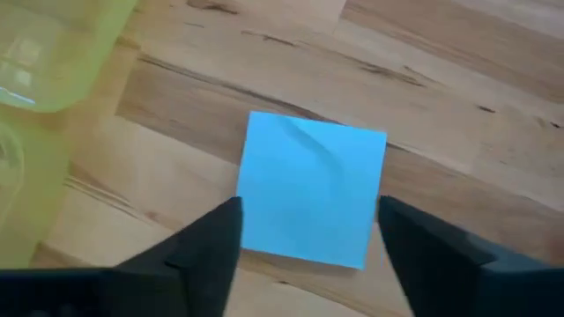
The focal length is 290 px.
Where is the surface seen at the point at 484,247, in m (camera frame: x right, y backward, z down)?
(0.045, -0.066, 0.020)

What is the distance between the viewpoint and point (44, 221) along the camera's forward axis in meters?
0.17

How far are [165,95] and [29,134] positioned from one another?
8.7 centimetres

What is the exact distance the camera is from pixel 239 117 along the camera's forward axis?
0.540 feet

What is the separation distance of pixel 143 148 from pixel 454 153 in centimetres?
17.8

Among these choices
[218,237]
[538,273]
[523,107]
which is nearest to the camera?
[538,273]

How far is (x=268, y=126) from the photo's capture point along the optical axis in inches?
6.24

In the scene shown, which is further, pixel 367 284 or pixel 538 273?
pixel 367 284

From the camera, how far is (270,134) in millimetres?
159

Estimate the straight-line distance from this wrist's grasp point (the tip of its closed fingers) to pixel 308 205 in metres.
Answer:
0.05

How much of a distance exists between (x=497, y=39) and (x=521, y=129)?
0.05 meters

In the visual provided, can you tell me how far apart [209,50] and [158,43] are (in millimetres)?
31

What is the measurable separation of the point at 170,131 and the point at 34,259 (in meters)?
0.11

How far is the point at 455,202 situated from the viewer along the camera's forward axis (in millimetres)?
158

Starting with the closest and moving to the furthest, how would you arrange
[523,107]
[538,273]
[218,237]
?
[538,273] < [218,237] < [523,107]

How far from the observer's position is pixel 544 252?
0.509 feet

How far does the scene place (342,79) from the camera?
0.16m

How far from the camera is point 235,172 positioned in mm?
165

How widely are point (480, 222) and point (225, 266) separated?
0.14 meters

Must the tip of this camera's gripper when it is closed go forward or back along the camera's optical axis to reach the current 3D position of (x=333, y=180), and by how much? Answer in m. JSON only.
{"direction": "forward", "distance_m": 0.050}

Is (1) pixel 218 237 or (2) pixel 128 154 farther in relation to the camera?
(2) pixel 128 154

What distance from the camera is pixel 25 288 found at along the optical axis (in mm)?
35

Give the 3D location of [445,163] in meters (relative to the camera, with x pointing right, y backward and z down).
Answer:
(0.087, -0.158, 0.002)

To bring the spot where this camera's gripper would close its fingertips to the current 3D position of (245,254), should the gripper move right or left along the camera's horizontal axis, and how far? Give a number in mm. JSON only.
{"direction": "left", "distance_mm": 35}

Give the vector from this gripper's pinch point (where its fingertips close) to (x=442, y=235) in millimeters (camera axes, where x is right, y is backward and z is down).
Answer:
(29, 37, 1)

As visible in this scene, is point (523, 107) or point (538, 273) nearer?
point (538, 273)

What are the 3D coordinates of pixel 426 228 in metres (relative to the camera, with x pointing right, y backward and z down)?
(0.037, -0.077, 0.019)
